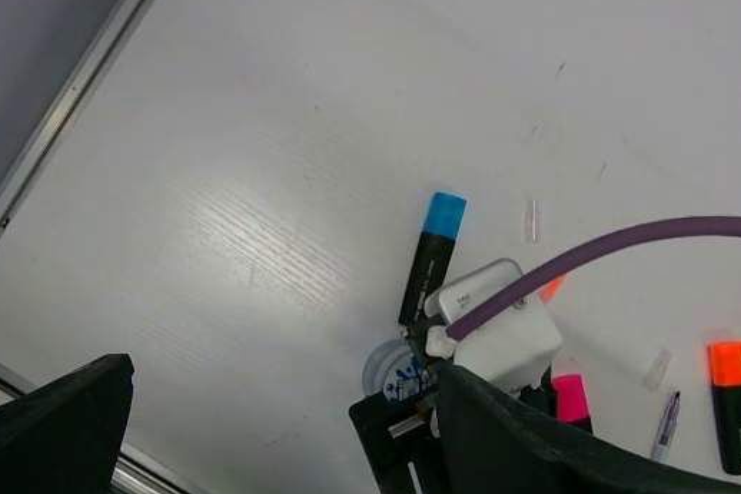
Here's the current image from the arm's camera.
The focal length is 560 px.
> Along the line the hand is pointing, how far ahead of the fingertips does the orange-capped highlighter lie? A rough figure will do. Reply in plain English.
The orange-capped highlighter is 0.16 m ahead.
> Teleop check — nudging the hand 0.2 m forward, would it still be short of the grey pen?
nope
> In image terms, is the grey pen left of the end effector?
nope
> By how much, and which way, is the orange-capped highlighter off to the side of the gripper? A rough figure will do. Reply in plain English.
It comes to 0.34 m to the right.
